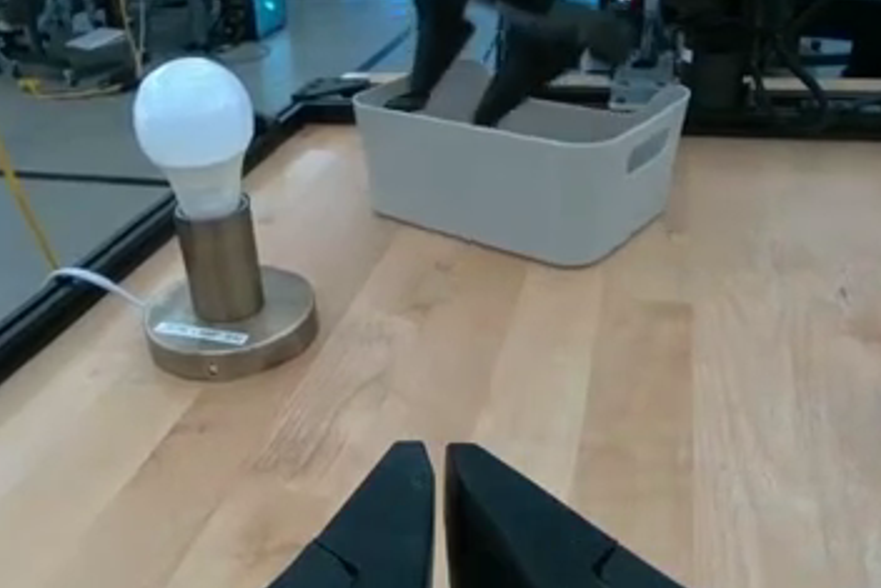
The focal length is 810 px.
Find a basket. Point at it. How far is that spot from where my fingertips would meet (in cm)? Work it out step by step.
Where the fingertips would meet: at (432, 470), depth: about 11.0 cm
Basket: at (541, 186), depth: about 47.2 cm
Forward = object depth - fingertip depth = 47.2 - 11.0 = 36.2 cm
Right of the fingertips: about 9.7 cm
Down from the fingertips: about -10.2 cm
Total distance = sqrt(forward^2 + right^2 + down^2) = sqrt(36.2^2 + 9.7^2 + (-10.2)^2) = 38.8 cm
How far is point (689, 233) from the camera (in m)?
0.535
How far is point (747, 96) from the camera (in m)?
0.683
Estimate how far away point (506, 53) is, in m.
0.509
